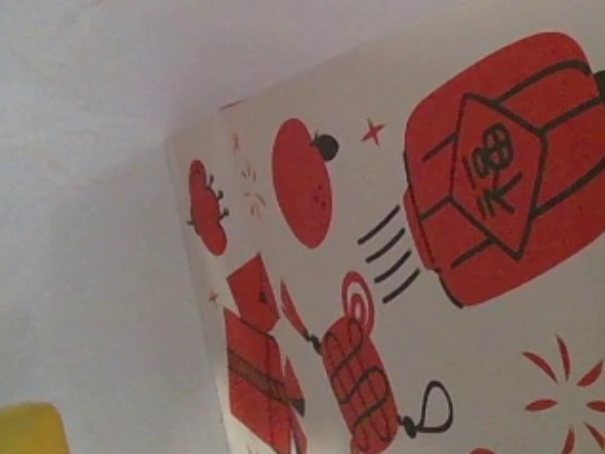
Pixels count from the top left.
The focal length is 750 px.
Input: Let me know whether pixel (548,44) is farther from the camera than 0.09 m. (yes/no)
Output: Yes
